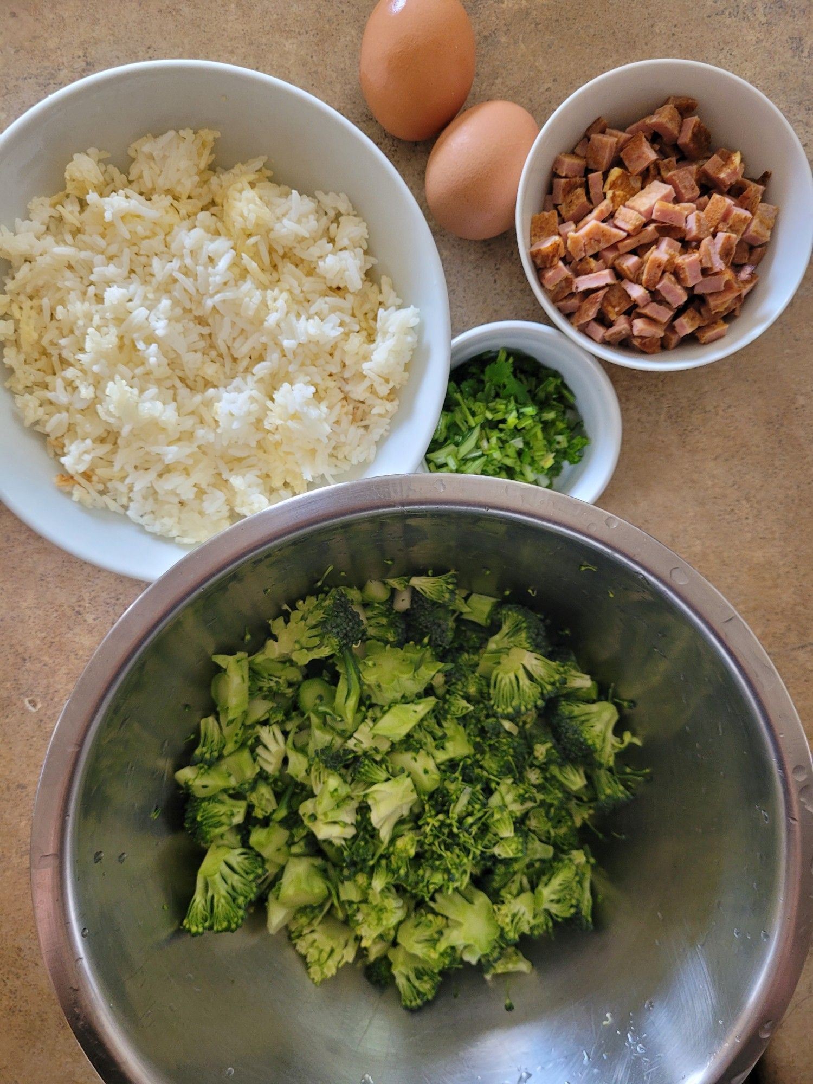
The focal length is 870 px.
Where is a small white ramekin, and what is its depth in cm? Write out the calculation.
Location: (578, 382)
Opposite edges: (504, 320), (614, 467)
Size in pixels = √((614 - 504)² + (467 - 320)²) = 184 px
Real size ≈ 7.7 cm
Distance = focal length · real size / size in pixels = 870 · 7.7 / 184 = 36.4 cm
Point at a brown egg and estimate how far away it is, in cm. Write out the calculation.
Location: (479, 169)
Opposite edges: (455, 232), (505, 102)
Size in pixels = √((505 - 455)² + (232 - 102)²) = 139 px
Real size ≈ 5.5 cm
Distance = focal length · real size / size in pixels = 870 · 5.5 / 139 = 34.4 cm
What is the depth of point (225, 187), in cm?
34.6
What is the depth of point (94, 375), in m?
0.331
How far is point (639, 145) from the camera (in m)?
0.338
